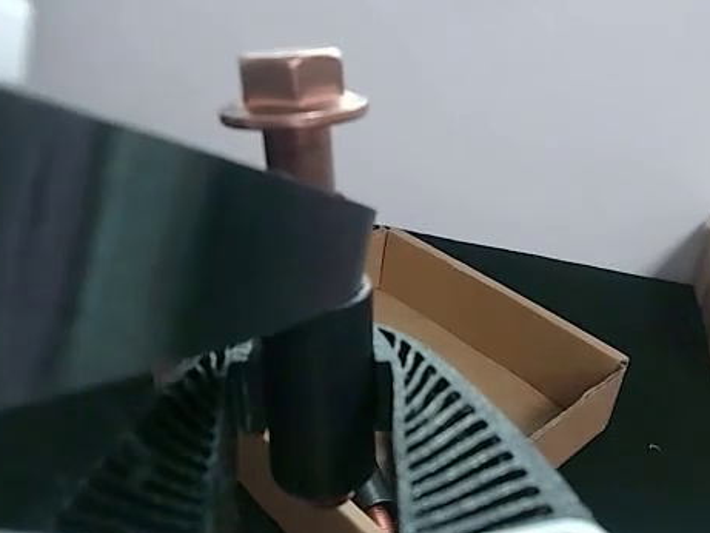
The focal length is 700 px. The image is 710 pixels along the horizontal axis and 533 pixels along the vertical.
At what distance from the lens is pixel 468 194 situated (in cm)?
46.9

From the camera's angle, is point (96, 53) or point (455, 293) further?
point (96, 53)

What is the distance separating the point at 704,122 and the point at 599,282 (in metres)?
0.118

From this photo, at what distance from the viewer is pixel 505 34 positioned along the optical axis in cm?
41.7

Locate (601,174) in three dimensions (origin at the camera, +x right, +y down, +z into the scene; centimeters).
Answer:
(15.5, -5.8, 44.0)

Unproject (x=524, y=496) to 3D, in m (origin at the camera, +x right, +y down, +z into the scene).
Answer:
(0.021, 0.029, 0.090)

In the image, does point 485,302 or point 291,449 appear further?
point 485,302

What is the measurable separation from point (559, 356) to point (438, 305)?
76 mm

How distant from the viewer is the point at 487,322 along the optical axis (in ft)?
1.229

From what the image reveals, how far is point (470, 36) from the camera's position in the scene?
0.423 meters

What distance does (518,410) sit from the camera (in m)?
0.349

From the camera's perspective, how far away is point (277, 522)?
0.286m

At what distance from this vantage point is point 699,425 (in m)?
0.352

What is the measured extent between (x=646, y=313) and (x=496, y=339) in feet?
0.402

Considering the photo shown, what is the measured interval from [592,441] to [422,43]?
251 millimetres

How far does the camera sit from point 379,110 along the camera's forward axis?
46.1 cm

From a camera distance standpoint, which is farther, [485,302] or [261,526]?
[485,302]

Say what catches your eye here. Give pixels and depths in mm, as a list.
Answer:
- black cylindrical sleeve (314, 424): 118 mm
